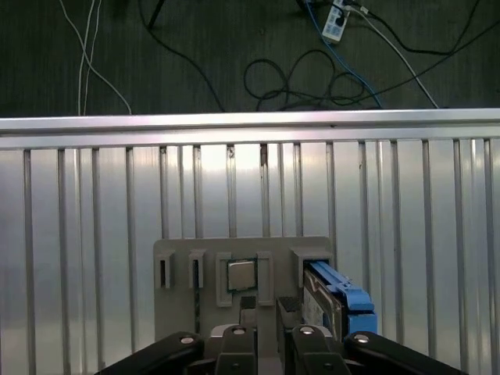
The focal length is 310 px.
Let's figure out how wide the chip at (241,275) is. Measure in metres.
0.034 m
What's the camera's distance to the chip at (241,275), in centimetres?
35.2 cm
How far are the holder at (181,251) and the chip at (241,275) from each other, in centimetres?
7.4 cm
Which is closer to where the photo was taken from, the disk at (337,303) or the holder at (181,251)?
the disk
